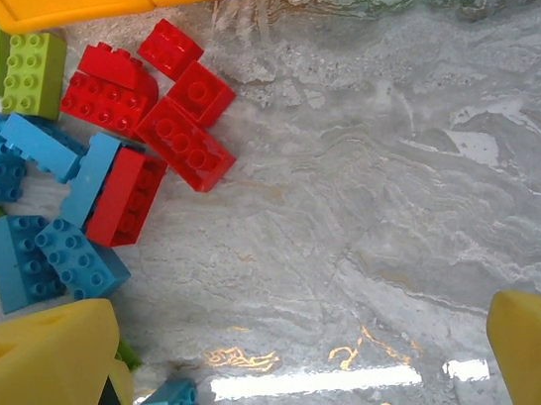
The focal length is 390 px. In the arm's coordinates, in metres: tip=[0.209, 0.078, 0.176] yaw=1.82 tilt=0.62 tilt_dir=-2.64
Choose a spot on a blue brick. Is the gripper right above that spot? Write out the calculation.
Blue brick: pixel (24, 275)
Where the gripper would land: (345, 259)
Gap right in the image ≈ -0.212 m
Gap up in the image ≈ -0.007 m
Image right, in the arm's axes = (cos(yaw), sin(yaw)) = (cos(1.82), sin(1.82)) = (-0.247, 0.969)
Image up, in the arm's axes = (-sin(yaw), cos(yaw)) = (-0.969, -0.247)
Move = gap right × image right + gap up × image up = -0.212 × (-0.247, 0.969) + (-0.007) × (-0.969, -0.247) = (0.059, -0.204) m
Target = tip + move = (0.209, 0.078) + (0.059, -0.204) = (0.268, -0.126) m
Distance to move = √(0.059² + (-0.204)²) = 0.212 m
Lined up (within 0.02 m)? 0.212 ≥ 0.02, so no
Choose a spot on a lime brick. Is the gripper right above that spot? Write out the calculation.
Lime brick: pixel (33, 82)
Where the gripper would land: (345, 259)
Gap right in the image ≈ -0.221 m
Gap up in the image ≈ 0.130 m
Image right, in the arm's axes = (cos(yaw), sin(yaw)) = (cos(1.82), sin(1.82)) = (-0.247, 0.969)
Image up, in the arm's axes = (-sin(yaw), cos(yaw)) = (-0.969, -0.247)
Move = gap right × image right + gap up × image up = -0.221 × (-0.247, 0.969) + 0.130 × (-0.969, -0.247) = (-0.071, -0.246) m
Target = tip + move = (0.209, 0.078) + (-0.071, -0.246) = (0.138, -0.168) m
Distance to move = √((-0.071)² + (-0.246)²) = 0.256 m
Lined up (within 0.02 m)? 0.256 ≥ 0.02, so no
